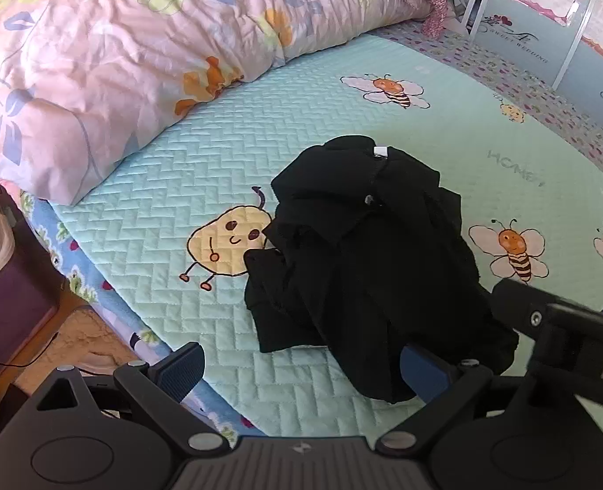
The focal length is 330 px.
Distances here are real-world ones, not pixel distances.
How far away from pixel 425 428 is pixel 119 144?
1.340 feet

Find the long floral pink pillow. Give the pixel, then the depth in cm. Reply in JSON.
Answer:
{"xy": [122, 56], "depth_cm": 30.5}

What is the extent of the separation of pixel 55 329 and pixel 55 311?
0.057m

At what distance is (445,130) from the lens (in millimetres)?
520

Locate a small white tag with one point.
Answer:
(380,151)

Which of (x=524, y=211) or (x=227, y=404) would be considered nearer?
(x=227, y=404)

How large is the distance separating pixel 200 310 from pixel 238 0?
19.24 inches

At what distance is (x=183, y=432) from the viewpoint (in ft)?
0.192

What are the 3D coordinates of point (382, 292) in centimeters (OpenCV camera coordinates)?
(4.9, 2.9, 19.1)

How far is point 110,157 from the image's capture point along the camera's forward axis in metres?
0.333

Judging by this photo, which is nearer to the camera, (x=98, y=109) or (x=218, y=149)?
(x=98, y=109)

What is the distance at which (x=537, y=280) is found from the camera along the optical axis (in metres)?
0.343

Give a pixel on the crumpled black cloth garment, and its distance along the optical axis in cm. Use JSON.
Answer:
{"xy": [373, 267], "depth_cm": 19.8}

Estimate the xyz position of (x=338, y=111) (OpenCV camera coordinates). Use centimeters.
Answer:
(6.1, -21.9, 49.9)

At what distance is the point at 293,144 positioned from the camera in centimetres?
43.0

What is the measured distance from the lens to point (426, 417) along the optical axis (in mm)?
63

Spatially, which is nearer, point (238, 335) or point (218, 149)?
point (238, 335)

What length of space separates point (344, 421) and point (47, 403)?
214mm

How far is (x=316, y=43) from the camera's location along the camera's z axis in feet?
1.972

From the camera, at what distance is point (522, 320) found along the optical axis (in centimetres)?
9.5
